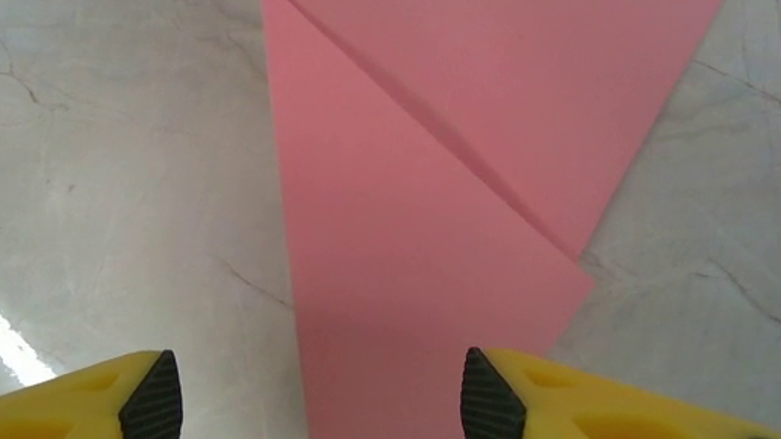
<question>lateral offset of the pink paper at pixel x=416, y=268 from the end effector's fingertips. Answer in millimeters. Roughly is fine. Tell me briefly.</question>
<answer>Best guess: 24 millimeters to the right.</answer>
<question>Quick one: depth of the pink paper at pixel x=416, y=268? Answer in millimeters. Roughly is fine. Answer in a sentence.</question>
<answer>It's roughly 143 millimeters from the lens.</answer>
